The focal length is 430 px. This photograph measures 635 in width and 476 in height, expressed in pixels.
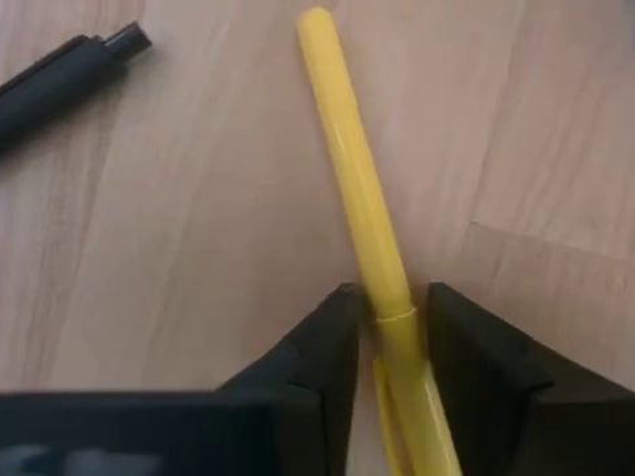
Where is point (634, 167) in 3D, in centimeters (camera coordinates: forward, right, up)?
(9.9, 7.8, 1.7)

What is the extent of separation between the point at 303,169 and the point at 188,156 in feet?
0.089

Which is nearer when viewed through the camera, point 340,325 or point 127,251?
point 340,325

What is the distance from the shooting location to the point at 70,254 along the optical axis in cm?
10.5

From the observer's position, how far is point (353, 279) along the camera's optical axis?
0.103 m

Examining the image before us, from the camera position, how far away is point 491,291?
10.1cm

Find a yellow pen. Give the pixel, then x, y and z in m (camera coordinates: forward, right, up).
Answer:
[355,172], at (0.096, 0.009, 0.015)

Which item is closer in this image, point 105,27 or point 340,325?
point 340,325

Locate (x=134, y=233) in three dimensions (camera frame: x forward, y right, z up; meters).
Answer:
(0.105, -0.042, 0.001)

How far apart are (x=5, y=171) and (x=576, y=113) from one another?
0.135m

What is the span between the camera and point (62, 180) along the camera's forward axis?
10.5 centimetres

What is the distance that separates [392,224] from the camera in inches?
4.00

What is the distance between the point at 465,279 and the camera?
0.101m

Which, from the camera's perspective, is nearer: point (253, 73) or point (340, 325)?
point (340, 325)

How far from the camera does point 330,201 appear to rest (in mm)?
102

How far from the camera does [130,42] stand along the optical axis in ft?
0.326

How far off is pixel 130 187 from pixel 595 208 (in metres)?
0.111
